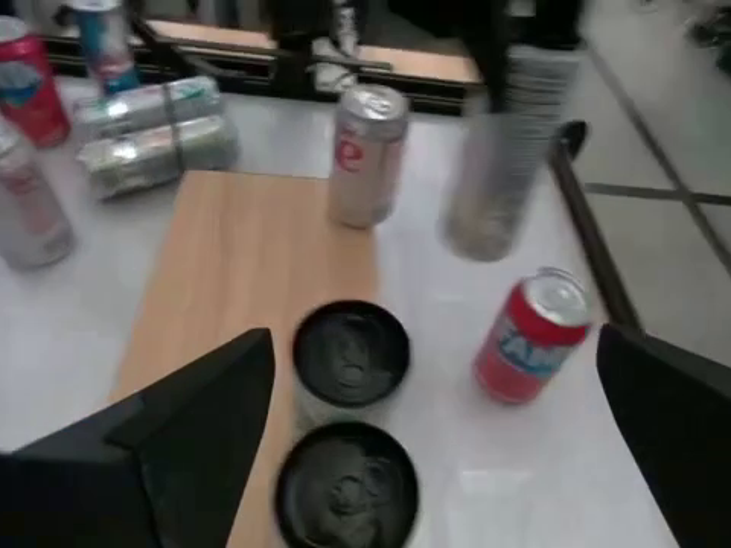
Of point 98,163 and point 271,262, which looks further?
point 98,163

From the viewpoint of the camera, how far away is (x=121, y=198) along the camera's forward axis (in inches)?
21.41

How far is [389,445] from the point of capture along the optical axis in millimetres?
194

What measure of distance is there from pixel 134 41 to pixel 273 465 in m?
0.596

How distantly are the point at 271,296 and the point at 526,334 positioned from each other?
0.210 metres

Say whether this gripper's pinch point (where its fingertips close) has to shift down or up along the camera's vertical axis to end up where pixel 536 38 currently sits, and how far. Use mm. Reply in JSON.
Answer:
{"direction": "up", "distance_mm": 152}

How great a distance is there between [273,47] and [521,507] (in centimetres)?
74.1

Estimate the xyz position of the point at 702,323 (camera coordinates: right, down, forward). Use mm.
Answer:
(1155, 169, 1623)

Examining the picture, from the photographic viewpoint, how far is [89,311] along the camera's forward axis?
45.0cm

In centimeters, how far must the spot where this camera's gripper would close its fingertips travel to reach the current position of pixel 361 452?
9.9

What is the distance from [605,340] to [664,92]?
127.82 inches

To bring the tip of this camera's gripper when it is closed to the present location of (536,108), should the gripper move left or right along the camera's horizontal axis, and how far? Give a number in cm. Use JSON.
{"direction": "right", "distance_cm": 8.4}

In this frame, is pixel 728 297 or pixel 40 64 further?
pixel 728 297

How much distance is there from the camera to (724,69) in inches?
119.56

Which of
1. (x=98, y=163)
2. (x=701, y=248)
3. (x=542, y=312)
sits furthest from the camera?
(x=701, y=248)

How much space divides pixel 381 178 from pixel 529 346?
190 mm

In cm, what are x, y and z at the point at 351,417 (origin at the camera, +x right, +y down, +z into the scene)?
(-0.6, 6.0, 20.6)

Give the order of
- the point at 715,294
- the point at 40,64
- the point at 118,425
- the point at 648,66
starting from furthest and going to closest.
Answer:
1. the point at 648,66
2. the point at 715,294
3. the point at 40,64
4. the point at 118,425

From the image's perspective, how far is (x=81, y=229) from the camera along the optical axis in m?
0.511

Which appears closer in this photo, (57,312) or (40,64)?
(57,312)

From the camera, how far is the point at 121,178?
516 mm

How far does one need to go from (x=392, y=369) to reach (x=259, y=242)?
11.01 inches

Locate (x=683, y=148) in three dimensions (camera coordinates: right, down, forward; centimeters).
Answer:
(156.1, -61.8, 233.5)

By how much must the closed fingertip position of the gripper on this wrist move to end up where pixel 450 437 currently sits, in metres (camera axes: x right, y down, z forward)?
(0.054, 0.118, 0.300)

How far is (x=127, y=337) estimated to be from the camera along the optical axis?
1.435 feet

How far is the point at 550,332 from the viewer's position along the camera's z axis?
34.4cm

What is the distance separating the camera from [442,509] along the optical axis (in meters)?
0.371
